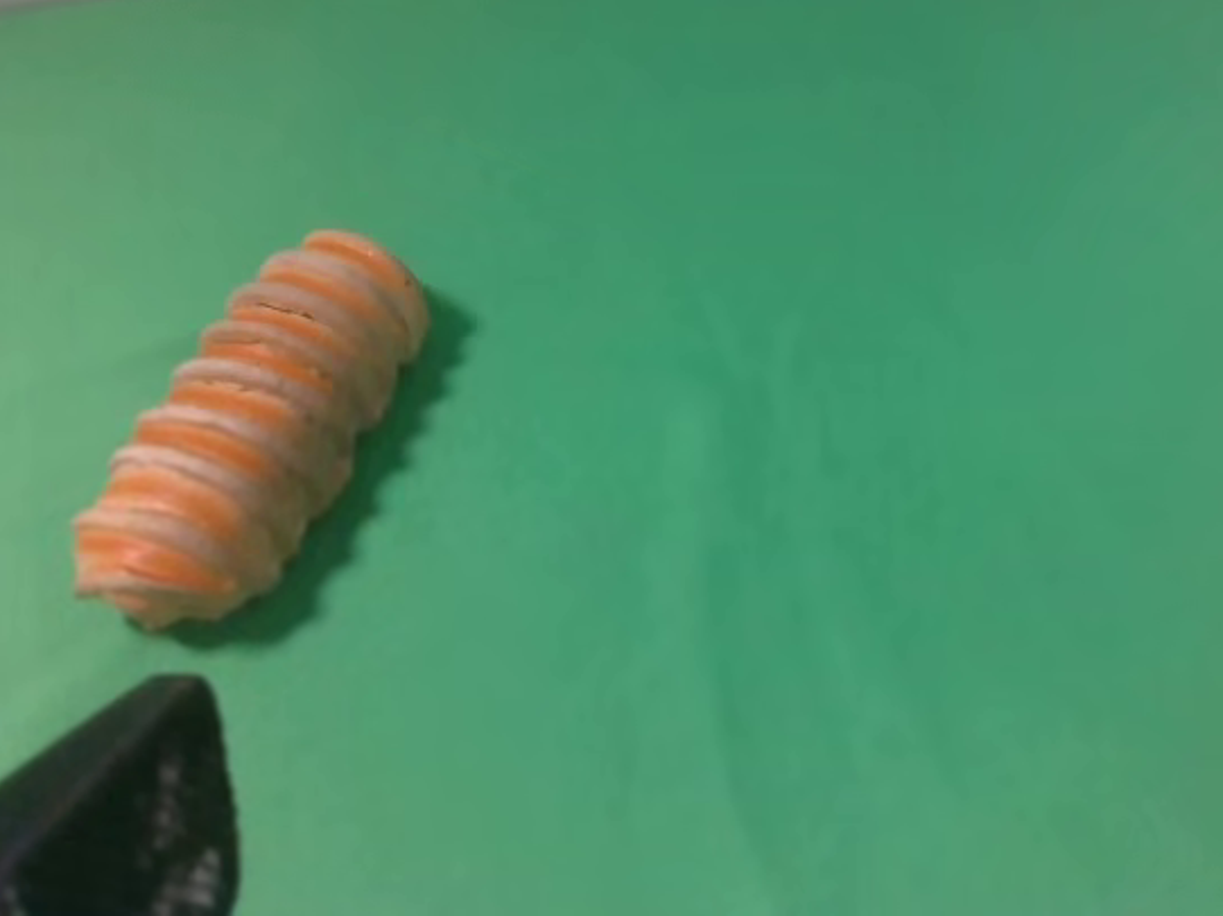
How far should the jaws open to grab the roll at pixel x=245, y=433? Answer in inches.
2.4 inches
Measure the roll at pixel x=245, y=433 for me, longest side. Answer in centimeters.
13.9 centimeters
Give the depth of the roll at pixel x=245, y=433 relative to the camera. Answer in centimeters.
41.8 centimeters
